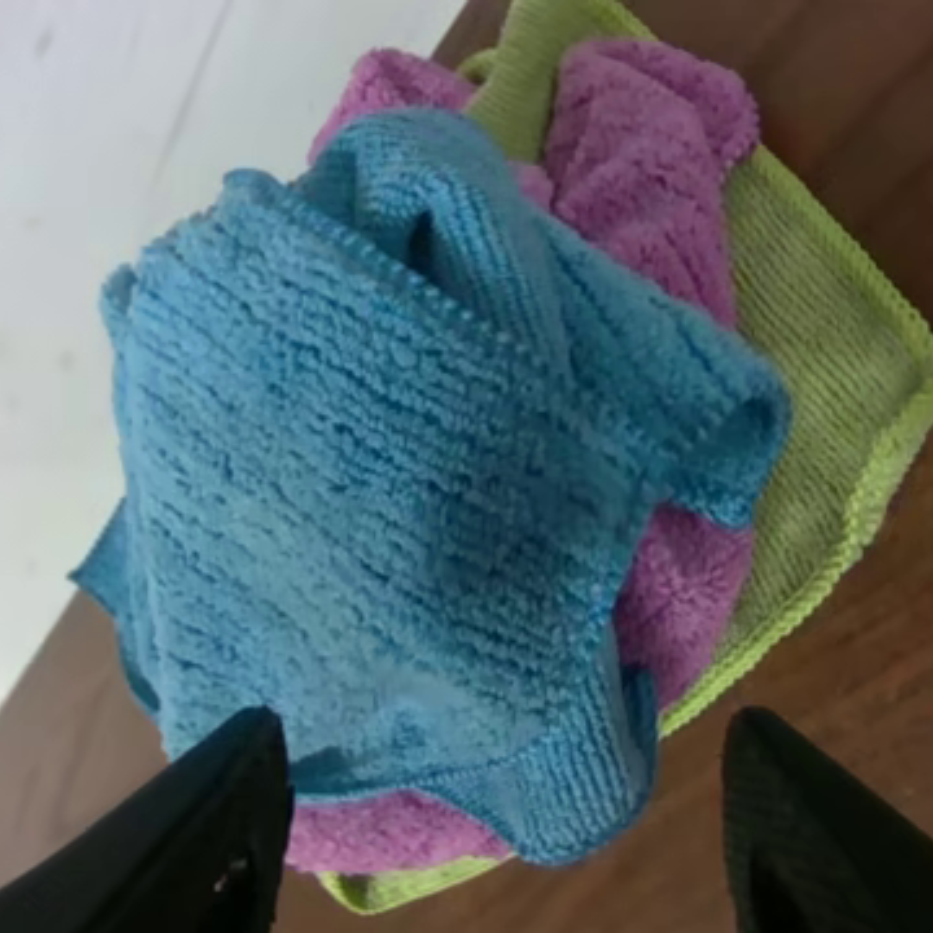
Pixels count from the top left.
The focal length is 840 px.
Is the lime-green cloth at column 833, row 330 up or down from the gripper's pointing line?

Up.

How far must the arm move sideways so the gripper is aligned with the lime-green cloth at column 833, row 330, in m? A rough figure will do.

Right: 0.06 metres.

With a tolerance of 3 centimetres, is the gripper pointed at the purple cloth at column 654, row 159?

Nope.

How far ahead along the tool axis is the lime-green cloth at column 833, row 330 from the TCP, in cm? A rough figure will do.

9 centimetres.

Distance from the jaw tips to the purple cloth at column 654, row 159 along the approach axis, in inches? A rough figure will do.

4 inches.

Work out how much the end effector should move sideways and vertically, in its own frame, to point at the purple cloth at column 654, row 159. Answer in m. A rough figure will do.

Right: 0.03 metres, up: 0.06 metres.

